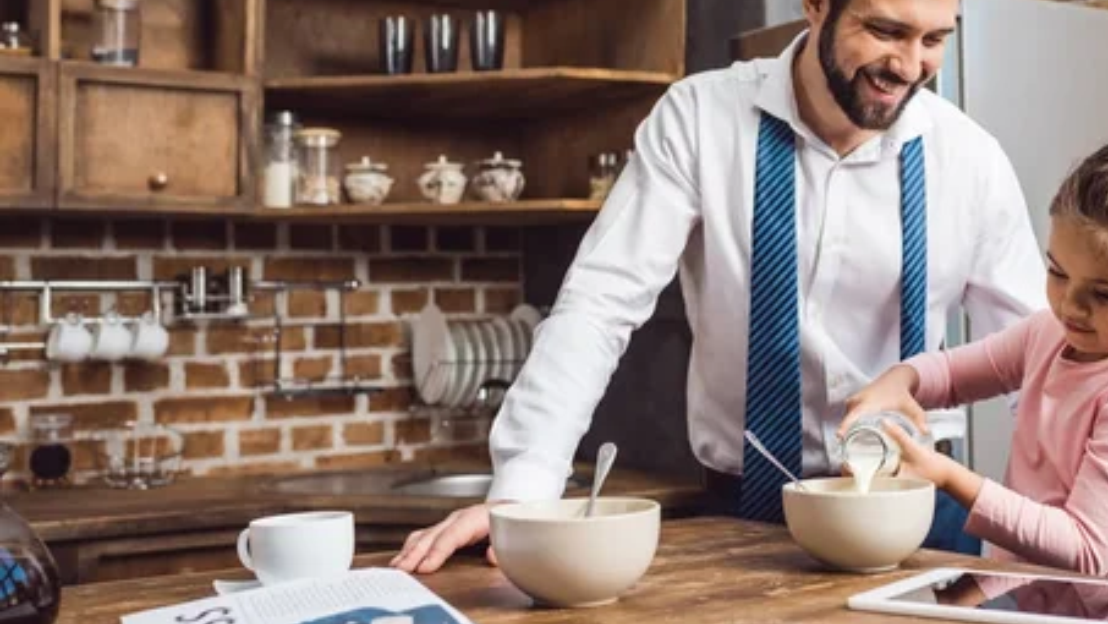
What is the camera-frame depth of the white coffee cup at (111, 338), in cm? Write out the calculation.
Edges: (111, 314), (111, 362)
Real size across the line of sight ~ 10.3 cm
Size in pixels = 362 - 314 = 48 px
Focal length ~ 1480 px
Depth = focal length * real size / size in pixels = 1480 * 10.3 / 48 = 317.6 cm
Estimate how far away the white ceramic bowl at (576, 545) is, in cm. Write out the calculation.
Edges: (490, 541), (660, 535)
Real size across the line of sight ~ 14.4 cm
Size in pixels = sqrt((660 - 490)**2 + (541 - 535)**2) = 170 px
Depth = focal length * real size / size in pixels = 1480 * 14.4 / 170 = 125.4 cm
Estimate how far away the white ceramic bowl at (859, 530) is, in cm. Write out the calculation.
Edges: (784, 518), (933, 518)
Real size across the line of sight ~ 13.8 cm
Size in pixels = 933 - 784 = 149 px
Depth = focal length * real size / size in pixels = 1480 * 13.8 / 149 = 137.1 cm
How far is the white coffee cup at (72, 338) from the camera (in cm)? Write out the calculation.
Edges: (71, 314), (71, 363)
Real size across the line of sight ~ 10.4 cm
Size in pixels = 363 - 314 = 49 px
Depth = focal length * real size / size in pixels = 1480 * 10.4 / 49 = 314.1 cm
